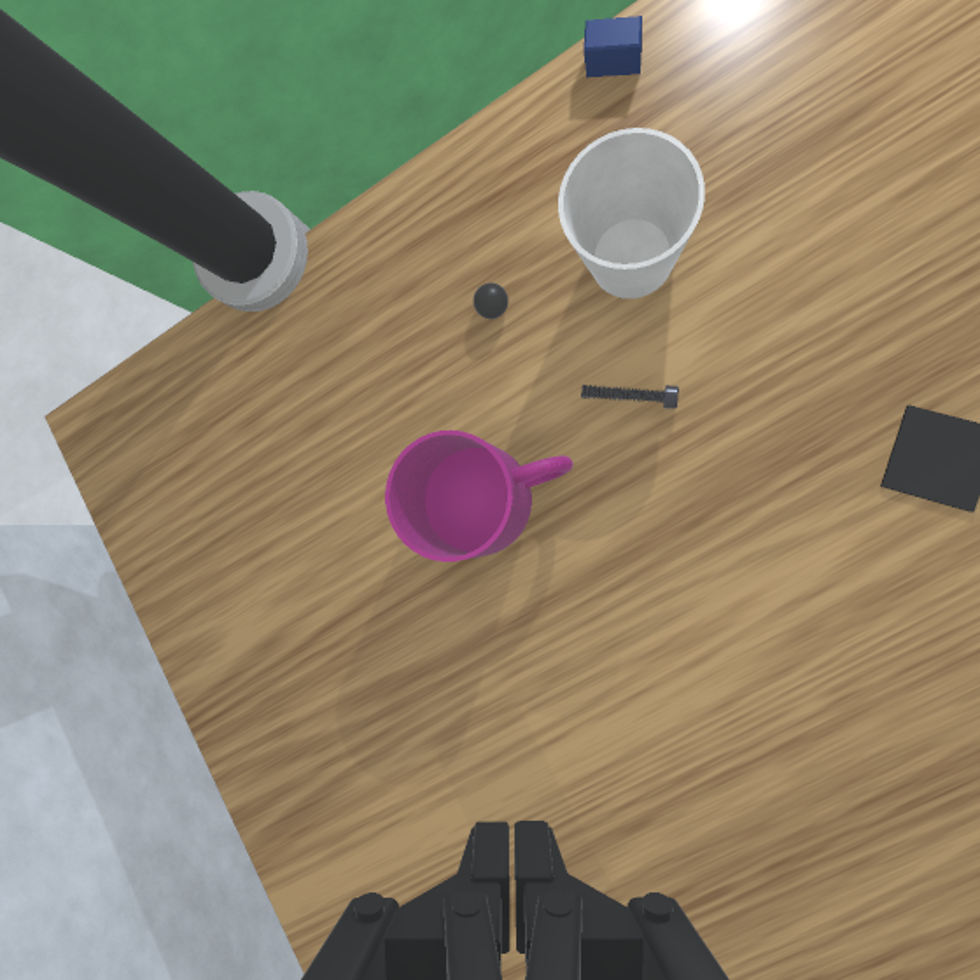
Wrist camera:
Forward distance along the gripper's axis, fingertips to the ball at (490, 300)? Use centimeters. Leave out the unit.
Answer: 38.8
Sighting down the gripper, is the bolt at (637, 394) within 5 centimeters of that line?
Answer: no
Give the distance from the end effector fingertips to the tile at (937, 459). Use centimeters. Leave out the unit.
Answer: 42.9
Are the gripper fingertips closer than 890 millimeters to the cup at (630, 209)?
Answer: yes
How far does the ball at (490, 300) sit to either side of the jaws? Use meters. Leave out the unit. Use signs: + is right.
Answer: -0.012
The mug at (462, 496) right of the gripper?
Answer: no
